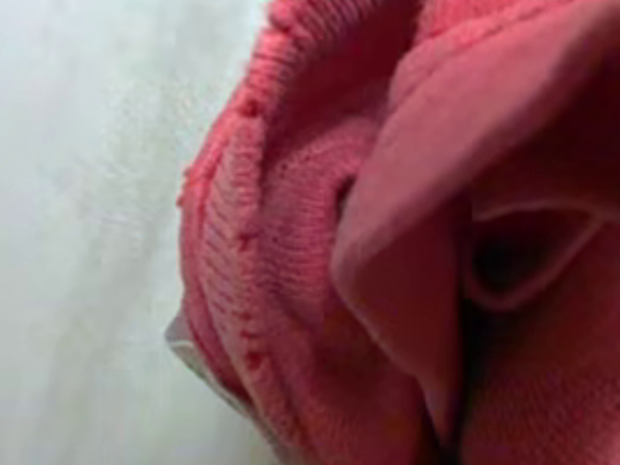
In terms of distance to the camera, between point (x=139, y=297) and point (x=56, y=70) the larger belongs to point (x=139, y=297).
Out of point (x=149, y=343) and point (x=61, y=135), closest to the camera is point (x=61, y=135).
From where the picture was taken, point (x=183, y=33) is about 304 mm away.
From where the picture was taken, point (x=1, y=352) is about 318 mm away.
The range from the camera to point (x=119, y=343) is 350 mm.
